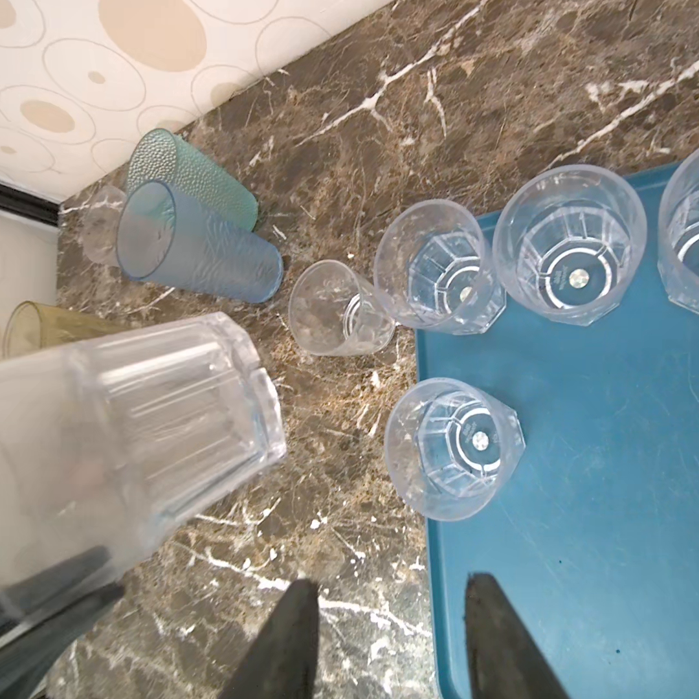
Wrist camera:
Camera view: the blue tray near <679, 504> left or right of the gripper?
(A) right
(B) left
(A) right
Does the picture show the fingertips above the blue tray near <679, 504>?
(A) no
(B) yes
(A) no
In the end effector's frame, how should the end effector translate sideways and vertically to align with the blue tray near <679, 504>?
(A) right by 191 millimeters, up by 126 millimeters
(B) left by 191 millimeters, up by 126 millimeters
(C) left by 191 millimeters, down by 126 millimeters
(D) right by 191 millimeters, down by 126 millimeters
(D) right by 191 millimeters, down by 126 millimeters
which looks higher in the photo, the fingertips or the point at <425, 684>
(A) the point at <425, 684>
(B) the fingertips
(B) the fingertips
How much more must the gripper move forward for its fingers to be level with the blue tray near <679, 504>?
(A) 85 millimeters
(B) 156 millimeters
(B) 156 millimeters
